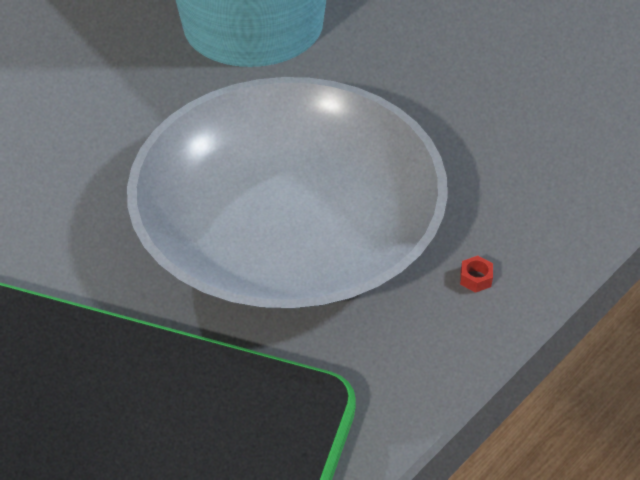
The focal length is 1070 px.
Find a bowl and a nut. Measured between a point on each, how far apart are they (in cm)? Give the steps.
Bowl: pixel (287, 192), depth ≈ 35.5 cm
Nut: pixel (479, 267), depth ≈ 33.6 cm
Offset in the image plane ≈ 6.5 cm
Depth offset = 35.5 − 33.6 = 1.9 cm
Straight-line distance = √(offset in the image plane² + depth offset²) = √(6.5² + 1.9²) = 6.8 cm
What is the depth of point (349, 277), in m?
0.328
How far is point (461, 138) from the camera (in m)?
0.378
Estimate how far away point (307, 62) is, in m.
0.405
